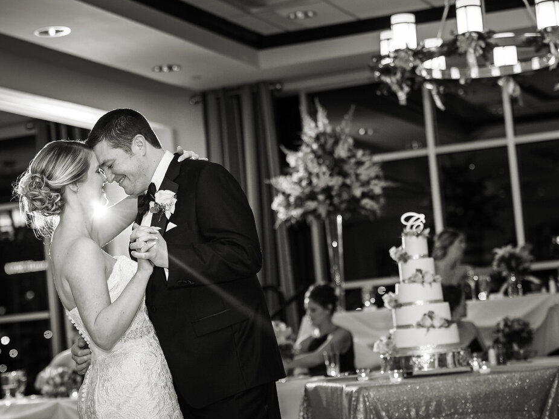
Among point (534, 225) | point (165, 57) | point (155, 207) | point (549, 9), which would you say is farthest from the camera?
point (534, 225)

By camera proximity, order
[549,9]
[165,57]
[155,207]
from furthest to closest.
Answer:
[165,57] > [549,9] > [155,207]

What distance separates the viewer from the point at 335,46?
9.37m

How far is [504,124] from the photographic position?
1028cm

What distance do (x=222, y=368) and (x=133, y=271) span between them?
55 centimetres

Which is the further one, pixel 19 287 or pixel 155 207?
pixel 19 287

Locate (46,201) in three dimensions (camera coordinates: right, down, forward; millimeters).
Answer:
(-823, -27, 3331)

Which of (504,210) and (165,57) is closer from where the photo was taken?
(165,57)

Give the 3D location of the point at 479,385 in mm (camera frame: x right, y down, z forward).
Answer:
(866, 764, 4154)

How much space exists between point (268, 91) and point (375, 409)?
21.3ft

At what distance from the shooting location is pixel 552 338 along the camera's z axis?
7.77 meters

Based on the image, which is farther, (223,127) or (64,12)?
(223,127)

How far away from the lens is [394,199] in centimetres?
1053

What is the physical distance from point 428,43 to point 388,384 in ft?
9.43

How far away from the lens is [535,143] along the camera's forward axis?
33.4 feet

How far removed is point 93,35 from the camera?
25.1ft

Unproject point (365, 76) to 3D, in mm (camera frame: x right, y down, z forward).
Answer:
(926, -1439, 10266)

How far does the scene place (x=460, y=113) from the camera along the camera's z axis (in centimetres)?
1044

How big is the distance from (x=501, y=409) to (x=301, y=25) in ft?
18.9

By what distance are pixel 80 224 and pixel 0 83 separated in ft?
16.5

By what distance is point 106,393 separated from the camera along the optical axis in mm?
3273

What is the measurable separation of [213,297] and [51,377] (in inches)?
142

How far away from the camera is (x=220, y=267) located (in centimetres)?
308
